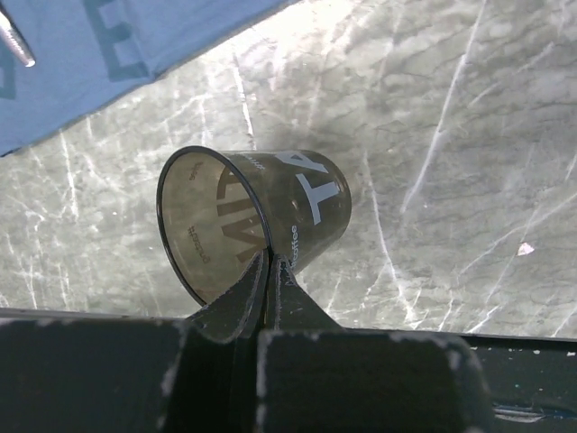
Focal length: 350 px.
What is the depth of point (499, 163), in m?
0.21
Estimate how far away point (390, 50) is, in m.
0.20
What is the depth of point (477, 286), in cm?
24.8
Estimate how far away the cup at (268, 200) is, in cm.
21.8
